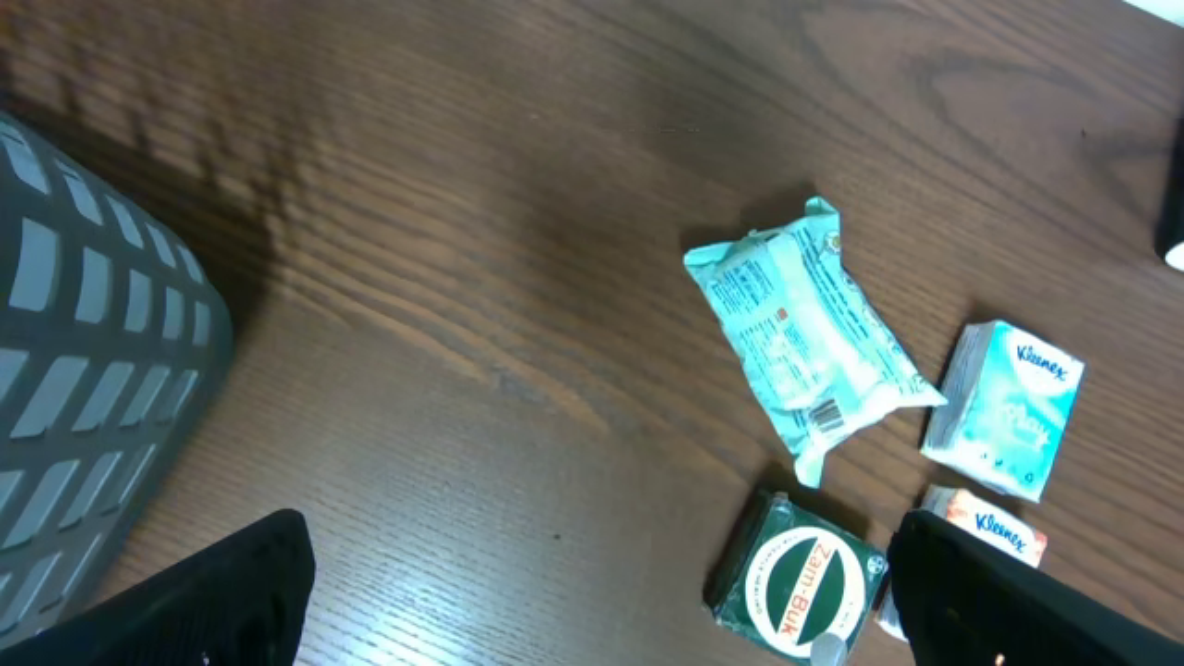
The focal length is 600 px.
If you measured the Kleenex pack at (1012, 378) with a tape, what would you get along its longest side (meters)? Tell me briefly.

Probably 0.076 m.

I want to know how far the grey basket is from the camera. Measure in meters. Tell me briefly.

0.175 m, roughly.

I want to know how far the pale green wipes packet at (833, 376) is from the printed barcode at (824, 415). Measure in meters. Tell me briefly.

Around 0.018 m.

